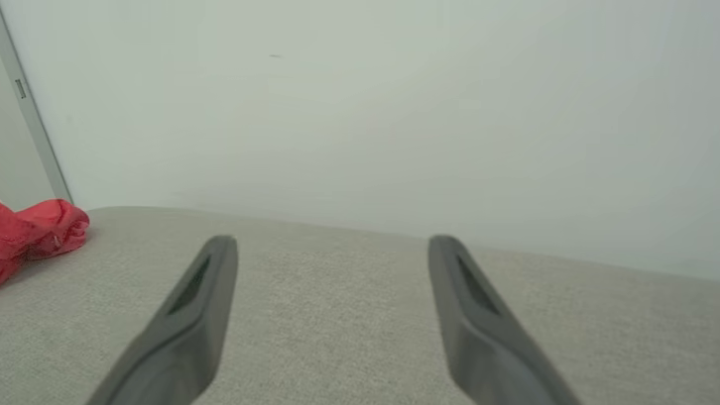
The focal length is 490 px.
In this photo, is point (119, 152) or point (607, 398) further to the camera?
point (119, 152)

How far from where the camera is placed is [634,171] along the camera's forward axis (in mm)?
538

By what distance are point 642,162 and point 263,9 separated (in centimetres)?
49.9

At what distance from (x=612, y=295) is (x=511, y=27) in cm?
31.3

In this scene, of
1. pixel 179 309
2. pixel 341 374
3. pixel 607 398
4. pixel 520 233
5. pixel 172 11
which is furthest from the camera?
pixel 172 11

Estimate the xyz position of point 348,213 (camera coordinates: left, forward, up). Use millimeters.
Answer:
(18, 722, -16)

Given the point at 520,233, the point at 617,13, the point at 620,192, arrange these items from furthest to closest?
the point at 520,233, the point at 620,192, the point at 617,13

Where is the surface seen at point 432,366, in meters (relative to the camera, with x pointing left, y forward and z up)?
(-0.044, 0.293, -0.100)

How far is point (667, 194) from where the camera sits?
532 millimetres

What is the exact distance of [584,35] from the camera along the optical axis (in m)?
0.509

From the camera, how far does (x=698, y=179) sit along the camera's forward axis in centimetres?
51.4

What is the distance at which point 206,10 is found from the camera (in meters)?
0.696

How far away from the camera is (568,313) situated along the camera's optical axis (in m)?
0.336

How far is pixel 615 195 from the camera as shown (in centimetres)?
55.5

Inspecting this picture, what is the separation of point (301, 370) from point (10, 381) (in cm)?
20.9

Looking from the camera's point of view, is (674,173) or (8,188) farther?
(8,188)

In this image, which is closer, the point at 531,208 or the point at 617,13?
the point at 617,13

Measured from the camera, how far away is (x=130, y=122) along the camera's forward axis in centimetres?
85.9

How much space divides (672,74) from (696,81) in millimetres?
22

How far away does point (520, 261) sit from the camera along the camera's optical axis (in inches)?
16.37

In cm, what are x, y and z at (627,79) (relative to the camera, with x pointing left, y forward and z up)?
(-27.1, 50.8, 12.5)

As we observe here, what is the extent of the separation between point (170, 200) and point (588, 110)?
711mm

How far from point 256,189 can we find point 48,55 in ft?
1.658
